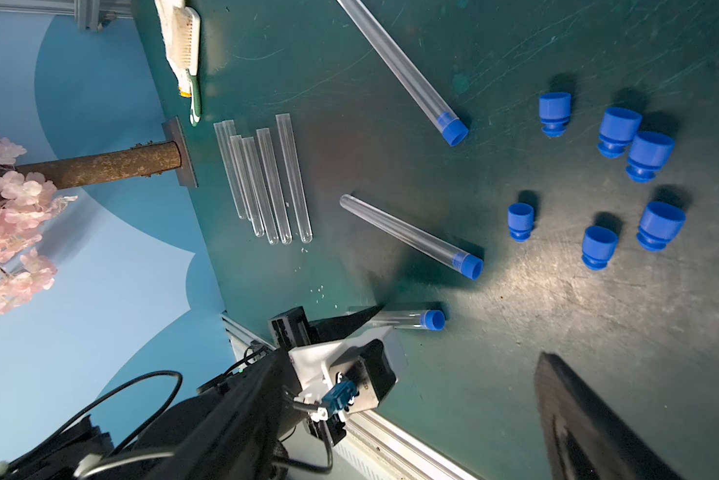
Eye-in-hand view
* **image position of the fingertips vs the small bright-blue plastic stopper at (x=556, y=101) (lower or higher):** lower
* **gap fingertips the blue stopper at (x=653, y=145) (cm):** 14.1
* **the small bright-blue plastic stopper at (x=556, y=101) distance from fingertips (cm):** 14.4
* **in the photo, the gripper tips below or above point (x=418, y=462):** above
